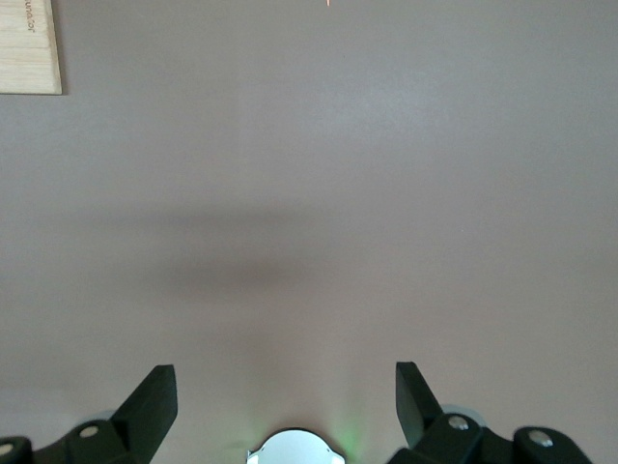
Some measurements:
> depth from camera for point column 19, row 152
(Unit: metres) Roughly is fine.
0.60 metres
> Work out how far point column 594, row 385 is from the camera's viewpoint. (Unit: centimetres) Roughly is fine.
68 centimetres
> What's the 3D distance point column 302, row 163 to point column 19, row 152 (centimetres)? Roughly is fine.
46 centimetres
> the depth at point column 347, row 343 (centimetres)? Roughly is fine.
67 centimetres
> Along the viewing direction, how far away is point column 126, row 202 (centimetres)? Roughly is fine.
62 centimetres
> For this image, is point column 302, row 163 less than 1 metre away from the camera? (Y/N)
Y
